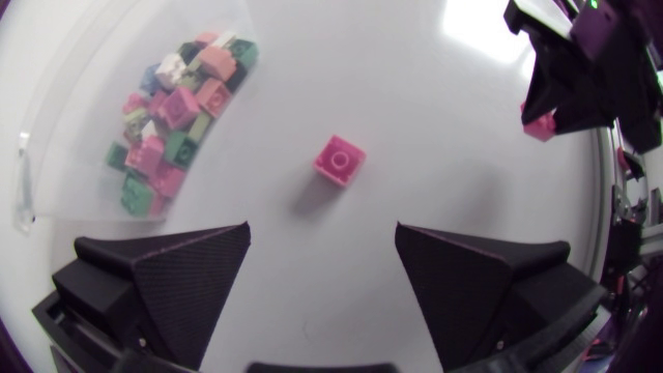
Prompt: What is the depth separation between the brick seen at [339, 160] and the spot at pixel [332, 55], the farther of the two in inches?
Response: 2.4 in

Prompt: Which object, the spot at pixel [154, 98] or the spot at pixel [413, 25], has more distance to the camera?
Response: the spot at pixel [413, 25]

Prompt: Camera-wise, the spot at pixel [510, 190] or the spot at pixel [241, 25], which is closer?
Response: the spot at pixel [510, 190]

Prompt: What distance is there between the brick seen at [339, 160] and the spot at pixel [241, 25] in inches?
Response: 8.6 in

